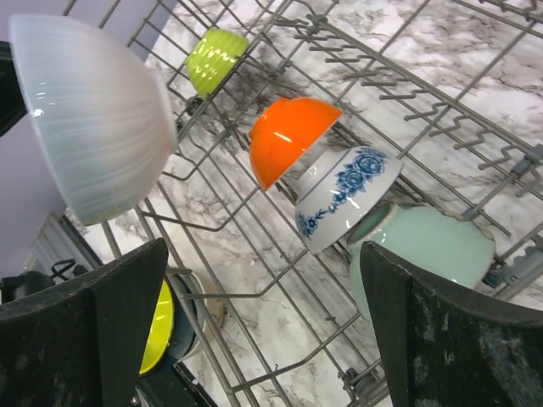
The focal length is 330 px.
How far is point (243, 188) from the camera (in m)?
0.49
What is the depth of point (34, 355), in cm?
6.9
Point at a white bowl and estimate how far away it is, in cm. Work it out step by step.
Position in the image: (98, 108)
Edge pixels: (70, 19), (132, 207)
Size in the image = √((132 - 70)² + (207 - 19)²) = 198 px
True size ≈ 10.3 cm
Depth = focal length × true size / size in the image = 330 × 10.3 / 198 = 17.2 cm
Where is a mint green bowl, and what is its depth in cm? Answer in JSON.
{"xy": [447, 246], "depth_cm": 21.9}
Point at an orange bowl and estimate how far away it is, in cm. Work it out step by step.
Position in the image: (287, 129)
Edge pixels: (252, 165), (316, 100)
Size in the image = √((316 - 252)² + (165 - 100)²) = 91 px
True size ≈ 8.9 cm
Depth = focal length × true size / size in the image = 330 × 8.9 / 91 = 32.3 cm
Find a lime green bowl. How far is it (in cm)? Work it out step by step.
Position in the image: (217, 51)
Edge pixels: (193, 85), (232, 32)
Size in the image = √((232 - 193)² + (85 - 32)²) = 66 px
True size ≈ 8.5 cm
Depth = focal length × true size / size in the image = 330 × 8.5 / 66 = 42.5 cm
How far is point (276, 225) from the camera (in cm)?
44.3
